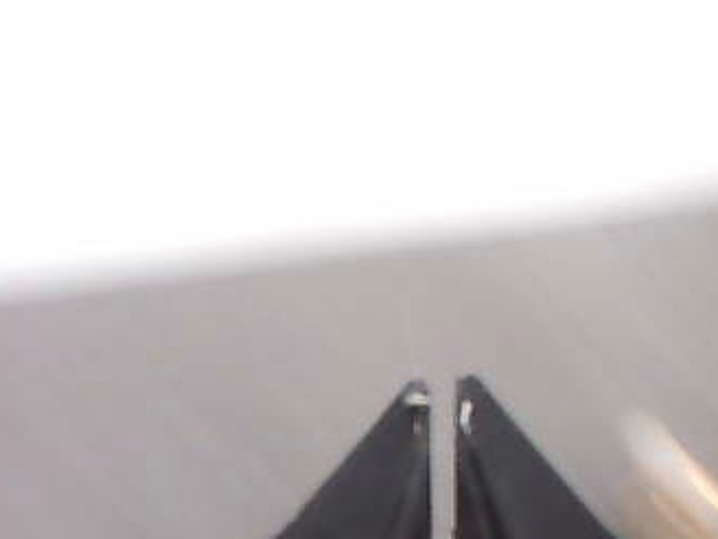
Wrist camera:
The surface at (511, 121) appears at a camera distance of 0.78 metres.
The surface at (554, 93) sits 0.77 metres from the camera.
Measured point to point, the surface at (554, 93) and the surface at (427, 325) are 0.22 metres apart.
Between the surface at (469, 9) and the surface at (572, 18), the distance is 0.08 metres.
